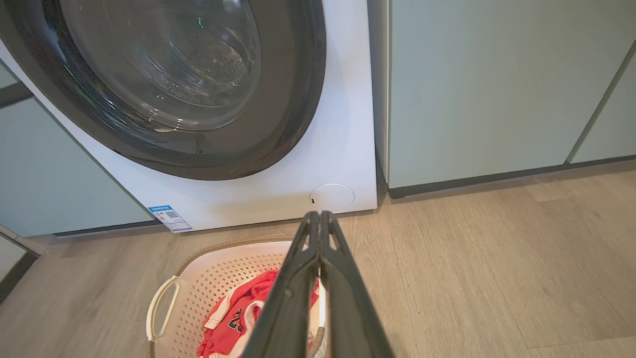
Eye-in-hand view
> Estimate how far from the lens the spot at pixel (285, 69) is.
The spot at pixel (285, 69) sits about 367 mm away.
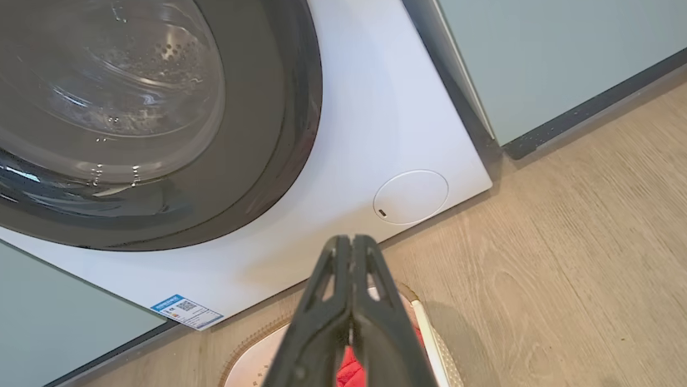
> Estimate how far from the lens the spot at pixel (94, 192) is.
The spot at pixel (94, 192) sits about 513 mm away.
